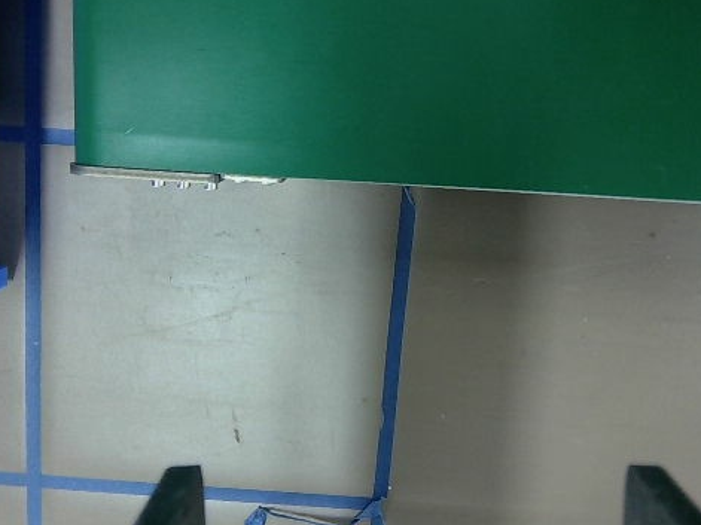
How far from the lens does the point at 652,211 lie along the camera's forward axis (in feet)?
1.468

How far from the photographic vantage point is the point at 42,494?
1.687 feet

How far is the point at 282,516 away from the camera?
513 mm

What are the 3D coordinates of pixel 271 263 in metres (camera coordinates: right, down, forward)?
(-0.052, 0.001, 0.465)

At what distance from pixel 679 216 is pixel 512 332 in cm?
13.3

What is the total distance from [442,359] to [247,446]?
0.151 metres

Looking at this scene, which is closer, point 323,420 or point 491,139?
point 491,139

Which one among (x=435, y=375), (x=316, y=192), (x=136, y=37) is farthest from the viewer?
(x=435, y=375)

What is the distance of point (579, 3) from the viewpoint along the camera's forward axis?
0.363 metres

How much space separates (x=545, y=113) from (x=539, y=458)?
25.6cm

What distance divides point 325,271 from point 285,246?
0.032 metres

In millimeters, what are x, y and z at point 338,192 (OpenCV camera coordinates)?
(-8, -46, 451)

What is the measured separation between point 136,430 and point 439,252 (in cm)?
24.7

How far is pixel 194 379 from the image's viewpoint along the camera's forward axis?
1.603 feet

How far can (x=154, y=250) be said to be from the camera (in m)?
0.465

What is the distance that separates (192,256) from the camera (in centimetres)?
46.5

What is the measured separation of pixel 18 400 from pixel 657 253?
17.61 inches

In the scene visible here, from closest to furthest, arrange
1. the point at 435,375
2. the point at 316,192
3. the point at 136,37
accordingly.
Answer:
the point at 136,37, the point at 316,192, the point at 435,375

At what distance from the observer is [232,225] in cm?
45.9

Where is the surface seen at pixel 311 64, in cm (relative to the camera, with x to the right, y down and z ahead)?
(-2.1, -10.6, 37.0)

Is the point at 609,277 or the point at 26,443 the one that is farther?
the point at 26,443

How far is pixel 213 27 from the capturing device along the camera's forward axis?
0.366 metres
